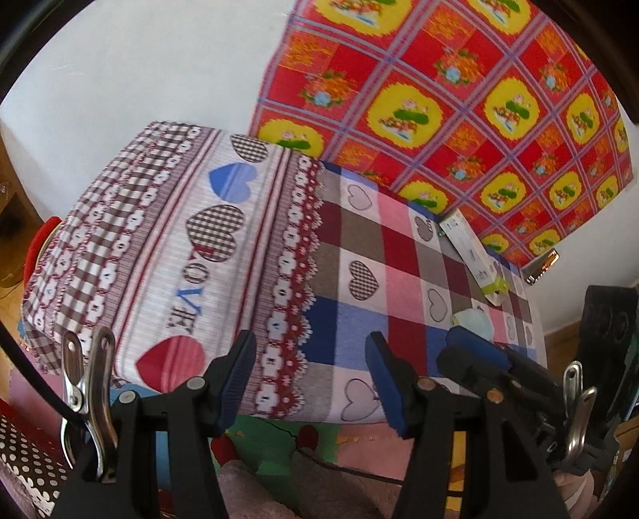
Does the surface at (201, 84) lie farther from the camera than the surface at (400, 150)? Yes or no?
no

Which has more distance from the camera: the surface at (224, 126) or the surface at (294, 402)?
surface at (224, 126)

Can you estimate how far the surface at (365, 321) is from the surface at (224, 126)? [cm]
39.1

